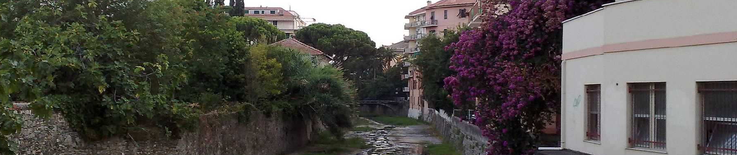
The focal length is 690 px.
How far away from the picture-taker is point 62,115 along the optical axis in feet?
50.9

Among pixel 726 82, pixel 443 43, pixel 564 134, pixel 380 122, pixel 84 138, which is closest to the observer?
pixel 726 82

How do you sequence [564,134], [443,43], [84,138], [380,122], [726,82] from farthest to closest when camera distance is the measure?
1. [380,122]
2. [443,43]
3. [84,138]
4. [564,134]
5. [726,82]

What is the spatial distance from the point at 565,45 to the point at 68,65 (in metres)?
10.1

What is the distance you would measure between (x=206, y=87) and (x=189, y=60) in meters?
3.69

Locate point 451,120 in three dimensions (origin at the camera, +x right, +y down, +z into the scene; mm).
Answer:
(4795, 2479, 39846)

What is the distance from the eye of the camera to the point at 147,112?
1697 centimetres

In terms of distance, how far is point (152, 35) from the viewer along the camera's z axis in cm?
1849

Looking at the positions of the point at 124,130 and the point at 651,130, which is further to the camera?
the point at 124,130

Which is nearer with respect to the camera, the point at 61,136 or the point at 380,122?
the point at 61,136

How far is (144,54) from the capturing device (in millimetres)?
18362

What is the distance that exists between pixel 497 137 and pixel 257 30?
147ft

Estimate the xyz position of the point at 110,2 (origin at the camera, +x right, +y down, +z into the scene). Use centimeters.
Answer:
(-668, -195, 1801)

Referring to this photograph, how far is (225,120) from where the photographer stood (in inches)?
1031

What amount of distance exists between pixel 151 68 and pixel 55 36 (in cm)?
311

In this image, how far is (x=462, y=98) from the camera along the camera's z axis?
18548 millimetres

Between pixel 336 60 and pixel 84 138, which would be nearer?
pixel 84 138

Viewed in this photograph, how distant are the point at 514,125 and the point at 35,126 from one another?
10.5 m

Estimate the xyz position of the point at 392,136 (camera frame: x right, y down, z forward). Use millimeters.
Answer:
(1699, 4183, 49394)

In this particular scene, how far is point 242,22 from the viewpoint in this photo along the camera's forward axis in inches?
2346

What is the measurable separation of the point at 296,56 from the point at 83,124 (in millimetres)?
18230

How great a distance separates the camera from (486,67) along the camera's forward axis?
56.7ft

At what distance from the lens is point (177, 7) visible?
22.5m
